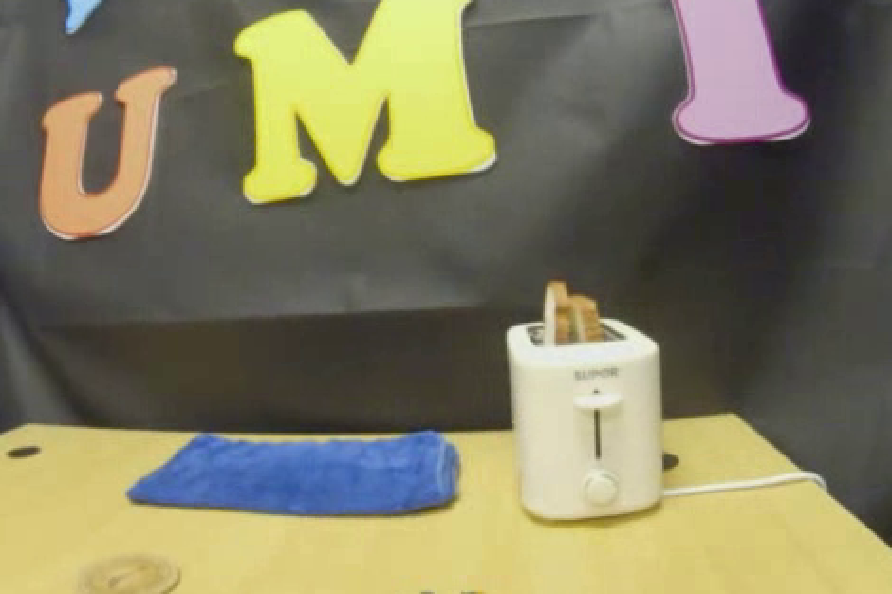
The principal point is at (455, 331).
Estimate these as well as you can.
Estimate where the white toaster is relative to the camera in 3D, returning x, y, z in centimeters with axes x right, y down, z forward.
(9.8, 4.7, 47.5)
